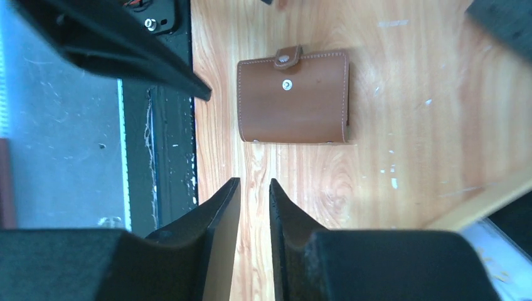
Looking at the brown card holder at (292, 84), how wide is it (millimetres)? roughly 103 mm
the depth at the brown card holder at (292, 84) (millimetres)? About 237 mm from the camera.
